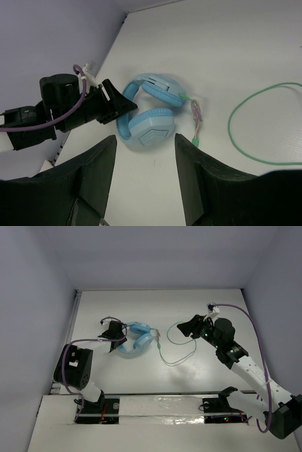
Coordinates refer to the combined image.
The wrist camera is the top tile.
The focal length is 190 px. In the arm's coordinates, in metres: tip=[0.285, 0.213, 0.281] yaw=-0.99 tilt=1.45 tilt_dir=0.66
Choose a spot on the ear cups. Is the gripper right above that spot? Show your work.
Ear cups: pixel (151, 126)
Going straight down, the gripper lands at: (233, 185)
Gap right in the image ≈ -0.108 m
Gap up in the image ≈ 0.112 m
Image right, in the arm's axes = (cos(yaw), sin(yaw)) = (cos(-0.99), sin(-0.99)) = (0.549, -0.836)
Image up, in the arm's axes = (-sin(yaw), cos(yaw)) = (0.836, 0.549)
Move = gap right × image right + gap up × image up = -0.108 × (0.549, -0.836) + 0.112 × (0.836, 0.549) = (0.034, 0.152) m
Goal = tip + move = (0.285, 0.213) + (0.034, 0.152) = (0.319, 0.365) m
Length of the move = √(0.034² + 0.152²) = 0.156 m
Lined up (within 0.02 m)? 0.156 ≥ 0.02, so no
